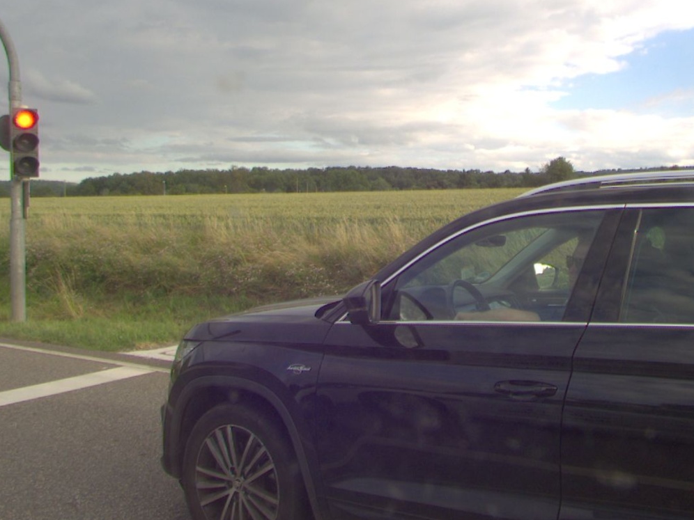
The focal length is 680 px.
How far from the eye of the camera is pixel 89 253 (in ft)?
52.5

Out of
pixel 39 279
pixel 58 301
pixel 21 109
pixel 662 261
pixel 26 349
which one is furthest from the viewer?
pixel 39 279

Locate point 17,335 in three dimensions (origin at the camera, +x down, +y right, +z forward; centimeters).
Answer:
(99, -455, 996)

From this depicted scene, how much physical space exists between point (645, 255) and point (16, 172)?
11.5 metres

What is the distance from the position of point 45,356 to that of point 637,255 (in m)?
7.73

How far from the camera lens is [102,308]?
47.8ft

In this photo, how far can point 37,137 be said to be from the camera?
11789 mm

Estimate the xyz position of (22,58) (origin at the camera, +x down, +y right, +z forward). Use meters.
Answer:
(-3.31, -5.49, 11.90)

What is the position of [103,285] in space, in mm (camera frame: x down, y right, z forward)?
(496, -5228, 15289)

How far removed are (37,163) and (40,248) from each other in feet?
20.8

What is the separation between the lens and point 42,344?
365 inches

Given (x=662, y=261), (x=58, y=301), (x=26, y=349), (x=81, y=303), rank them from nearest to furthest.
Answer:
(x=662, y=261) → (x=26, y=349) → (x=81, y=303) → (x=58, y=301)

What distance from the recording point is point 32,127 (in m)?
11.7

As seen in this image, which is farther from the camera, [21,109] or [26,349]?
[21,109]

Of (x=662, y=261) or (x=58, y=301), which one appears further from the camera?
(x=58, y=301)

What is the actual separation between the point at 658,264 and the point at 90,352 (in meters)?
7.68

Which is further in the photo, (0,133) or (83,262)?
(83,262)

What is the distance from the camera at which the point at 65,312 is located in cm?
1279

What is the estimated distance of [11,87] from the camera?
11.8m

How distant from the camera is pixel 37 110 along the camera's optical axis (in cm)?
1174

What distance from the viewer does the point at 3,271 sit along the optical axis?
18.2 meters

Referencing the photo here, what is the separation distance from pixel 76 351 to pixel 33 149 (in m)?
4.58

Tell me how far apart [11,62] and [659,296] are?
12047 millimetres
